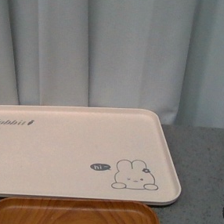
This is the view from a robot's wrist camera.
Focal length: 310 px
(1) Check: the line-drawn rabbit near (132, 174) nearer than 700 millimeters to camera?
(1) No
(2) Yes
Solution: (2) Yes
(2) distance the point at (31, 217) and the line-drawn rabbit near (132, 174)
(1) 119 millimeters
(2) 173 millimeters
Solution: (2) 173 millimeters
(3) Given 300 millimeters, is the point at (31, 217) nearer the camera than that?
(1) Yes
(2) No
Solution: (2) No
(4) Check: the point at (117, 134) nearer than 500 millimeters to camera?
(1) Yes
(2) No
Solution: (2) No
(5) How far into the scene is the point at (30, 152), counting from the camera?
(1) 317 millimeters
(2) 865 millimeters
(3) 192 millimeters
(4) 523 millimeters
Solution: (4) 523 millimeters
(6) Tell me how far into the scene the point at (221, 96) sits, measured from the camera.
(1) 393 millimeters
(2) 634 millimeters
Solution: (2) 634 millimeters
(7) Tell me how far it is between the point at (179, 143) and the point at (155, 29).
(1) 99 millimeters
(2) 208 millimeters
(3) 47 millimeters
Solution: (2) 208 millimeters
